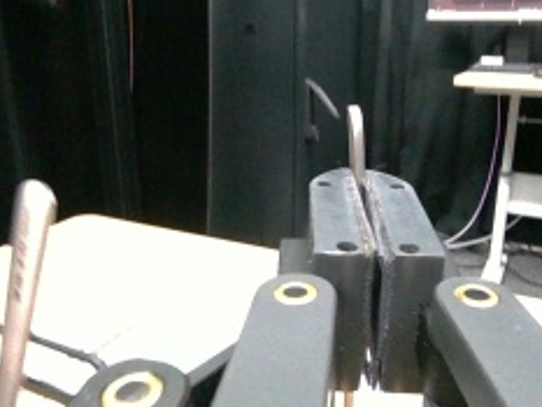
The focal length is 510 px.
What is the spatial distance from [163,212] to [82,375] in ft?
4.165

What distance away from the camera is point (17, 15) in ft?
4.271

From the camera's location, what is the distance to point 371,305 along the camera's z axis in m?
0.083

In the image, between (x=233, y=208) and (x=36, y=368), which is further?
(x=233, y=208)

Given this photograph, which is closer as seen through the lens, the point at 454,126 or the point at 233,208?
the point at 233,208

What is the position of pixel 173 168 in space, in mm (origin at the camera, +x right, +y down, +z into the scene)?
(-293, -108, 1566)

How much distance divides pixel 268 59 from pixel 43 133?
67.1cm

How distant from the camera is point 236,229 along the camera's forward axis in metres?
1.675

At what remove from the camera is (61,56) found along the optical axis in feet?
4.687

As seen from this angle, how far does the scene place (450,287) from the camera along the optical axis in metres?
0.072

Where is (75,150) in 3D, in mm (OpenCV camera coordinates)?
(-568, -159, 1525)

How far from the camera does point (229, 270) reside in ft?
1.771

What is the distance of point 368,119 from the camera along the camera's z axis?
2068 millimetres

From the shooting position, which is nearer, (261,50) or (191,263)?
(191,263)

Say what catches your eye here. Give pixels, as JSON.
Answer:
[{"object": "spoon handle", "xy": [352, 145]}]

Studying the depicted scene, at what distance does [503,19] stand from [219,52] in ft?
2.948

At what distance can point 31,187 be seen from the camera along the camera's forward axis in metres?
0.174

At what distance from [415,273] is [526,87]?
132.3 cm
